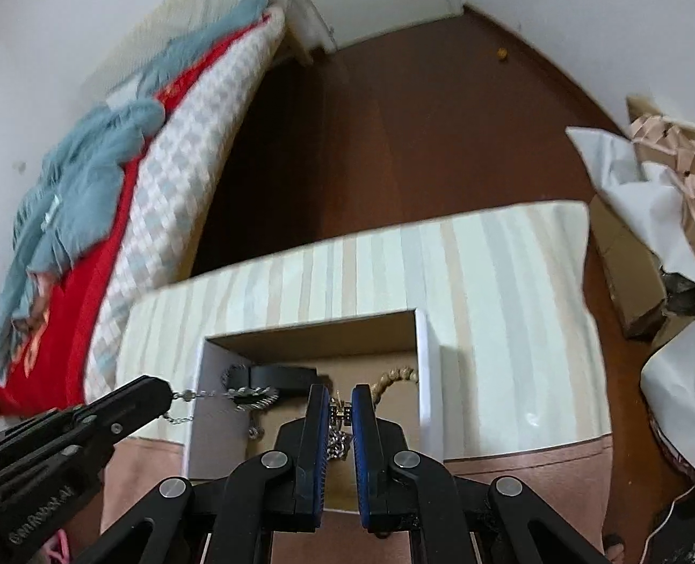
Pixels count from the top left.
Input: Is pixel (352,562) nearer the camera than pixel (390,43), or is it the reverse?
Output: In the comparison between pixel (352,562) and pixel (390,43), the closer to the camera is pixel (352,562).
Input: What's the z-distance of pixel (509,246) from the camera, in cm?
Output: From the lens, pixel (509,246) is about 25.4cm away.
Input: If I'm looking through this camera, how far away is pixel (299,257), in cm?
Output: Pixel (299,257) appears at a camera distance of 33.8cm.
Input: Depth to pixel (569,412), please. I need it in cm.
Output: Along the camera's viewing axis, pixel (569,412) is 17.7cm out.
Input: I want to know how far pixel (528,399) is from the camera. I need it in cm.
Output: The camera is separated from pixel (528,399) by 19.4cm.
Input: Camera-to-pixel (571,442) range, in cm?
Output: The distance from the camera to pixel (571,442) comes out to 16.6cm.
